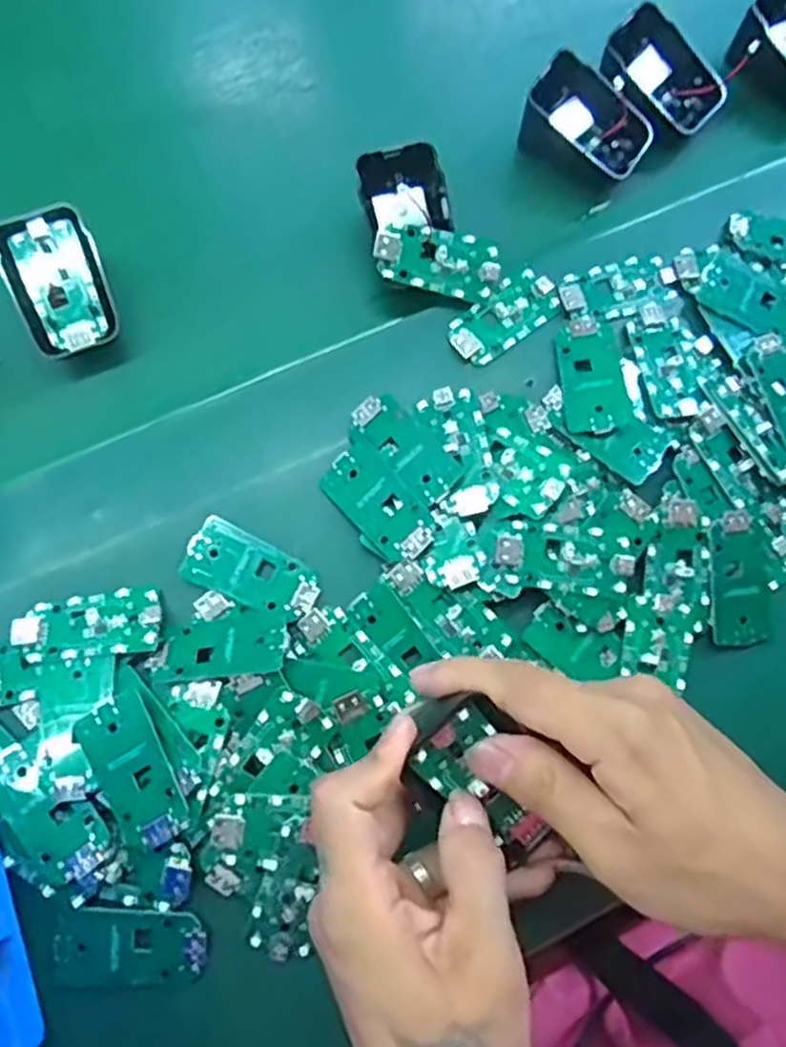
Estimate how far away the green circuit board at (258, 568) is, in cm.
34.8
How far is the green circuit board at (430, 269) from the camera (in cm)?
37.9
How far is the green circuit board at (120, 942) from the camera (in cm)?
31.3
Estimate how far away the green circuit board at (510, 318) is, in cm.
38.8
